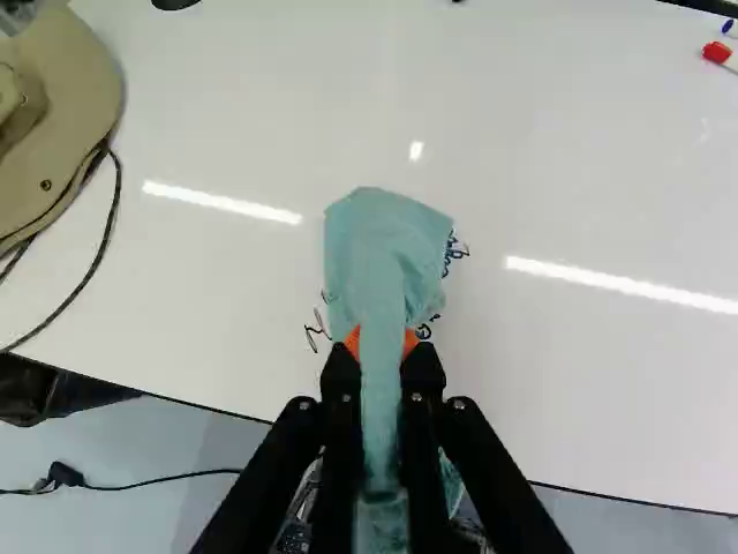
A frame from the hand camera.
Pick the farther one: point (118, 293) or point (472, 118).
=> point (472, 118)
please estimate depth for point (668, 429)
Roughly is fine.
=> 21 cm
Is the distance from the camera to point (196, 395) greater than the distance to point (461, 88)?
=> no
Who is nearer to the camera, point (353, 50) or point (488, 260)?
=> point (488, 260)
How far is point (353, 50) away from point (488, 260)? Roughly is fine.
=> 30 cm
